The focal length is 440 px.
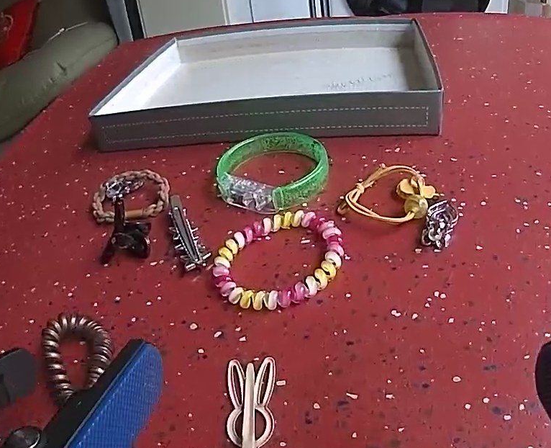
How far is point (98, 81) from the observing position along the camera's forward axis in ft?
1.816

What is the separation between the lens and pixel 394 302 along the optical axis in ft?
0.671

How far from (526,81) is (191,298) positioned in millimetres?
368

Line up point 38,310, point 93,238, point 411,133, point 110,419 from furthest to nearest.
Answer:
point 411,133, point 93,238, point 38,310, point 110,419

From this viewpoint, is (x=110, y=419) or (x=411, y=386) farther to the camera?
(x=411, y=386)

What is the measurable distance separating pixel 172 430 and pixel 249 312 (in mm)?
70

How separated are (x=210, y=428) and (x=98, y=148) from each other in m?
0.296

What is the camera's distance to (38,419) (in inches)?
7.15

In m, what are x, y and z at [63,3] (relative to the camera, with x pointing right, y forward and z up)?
(-0.786, 1.309, 0.761)

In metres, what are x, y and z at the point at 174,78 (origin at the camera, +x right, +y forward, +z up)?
(-0.120, 0.482, 0.164)

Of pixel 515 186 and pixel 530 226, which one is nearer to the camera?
pixel 530 226

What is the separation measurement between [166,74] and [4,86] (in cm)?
79.3

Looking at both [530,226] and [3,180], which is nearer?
[530,226]

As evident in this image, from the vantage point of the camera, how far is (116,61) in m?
0.602

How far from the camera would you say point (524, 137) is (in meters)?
0.294

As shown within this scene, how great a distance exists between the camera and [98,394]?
87 mm

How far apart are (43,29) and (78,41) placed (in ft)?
1.514

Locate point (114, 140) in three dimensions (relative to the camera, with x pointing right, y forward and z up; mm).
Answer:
(-141, 362, 70)

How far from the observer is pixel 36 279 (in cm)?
26.1

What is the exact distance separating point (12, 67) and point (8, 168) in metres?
0.865

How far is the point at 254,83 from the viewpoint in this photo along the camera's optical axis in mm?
425

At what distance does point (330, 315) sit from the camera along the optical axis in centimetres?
20.5

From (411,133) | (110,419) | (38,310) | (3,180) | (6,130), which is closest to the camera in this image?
(110,419)
